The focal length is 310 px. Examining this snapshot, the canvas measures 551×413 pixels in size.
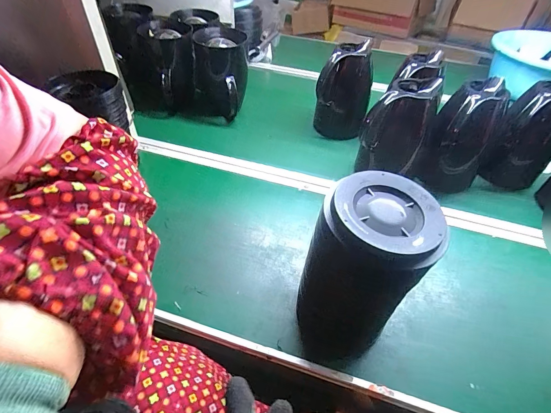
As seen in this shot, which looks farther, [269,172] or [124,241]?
[269,172]

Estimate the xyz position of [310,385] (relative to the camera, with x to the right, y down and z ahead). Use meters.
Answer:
(0.063, 0.318, 0.559)

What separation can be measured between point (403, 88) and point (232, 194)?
1.229ft

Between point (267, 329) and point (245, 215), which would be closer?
point (267, 329)

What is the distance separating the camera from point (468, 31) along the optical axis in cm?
155.6

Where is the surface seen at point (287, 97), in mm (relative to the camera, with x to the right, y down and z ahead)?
(33, -309, 892)

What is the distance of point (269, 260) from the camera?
20.69 inches

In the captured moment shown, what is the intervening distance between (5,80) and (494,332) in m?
0.620

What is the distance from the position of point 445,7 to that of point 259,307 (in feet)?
8.185

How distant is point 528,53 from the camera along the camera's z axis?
0.950 m

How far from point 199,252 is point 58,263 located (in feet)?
1.164

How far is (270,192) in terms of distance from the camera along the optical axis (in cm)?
63.1

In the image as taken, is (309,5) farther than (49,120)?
Yes

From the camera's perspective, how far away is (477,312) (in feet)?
1.565

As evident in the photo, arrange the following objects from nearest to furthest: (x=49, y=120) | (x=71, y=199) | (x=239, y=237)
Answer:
(x=71, y=199) < (x=49, y=120) < (x=239, y=237)

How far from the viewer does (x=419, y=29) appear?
1.818 meters

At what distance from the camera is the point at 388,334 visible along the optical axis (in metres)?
0.443

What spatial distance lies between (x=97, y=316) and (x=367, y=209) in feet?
0.818

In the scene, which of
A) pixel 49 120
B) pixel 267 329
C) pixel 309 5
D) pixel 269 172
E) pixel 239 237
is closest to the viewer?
pixel 49 120

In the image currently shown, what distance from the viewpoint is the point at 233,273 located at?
50.5 centimetres

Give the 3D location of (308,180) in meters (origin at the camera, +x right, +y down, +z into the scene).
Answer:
(0.069, -0.054, 0.657)

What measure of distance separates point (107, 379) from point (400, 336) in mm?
381

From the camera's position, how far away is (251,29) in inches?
37.88
